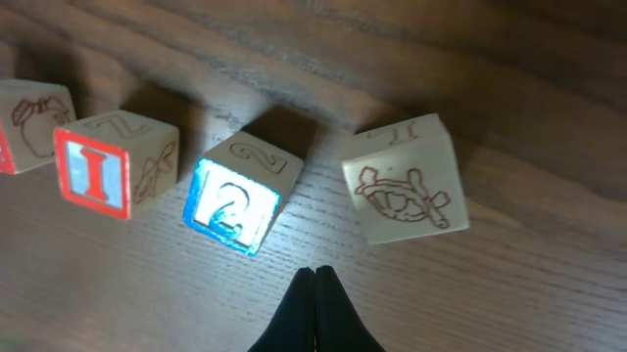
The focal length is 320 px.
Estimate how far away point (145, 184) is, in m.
0.12
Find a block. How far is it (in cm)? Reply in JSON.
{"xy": [116, 147], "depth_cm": 10.6}
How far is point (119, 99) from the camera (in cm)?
13.3
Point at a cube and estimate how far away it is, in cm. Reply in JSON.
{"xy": [247, 171], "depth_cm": 10.2}
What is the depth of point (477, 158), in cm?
11.1
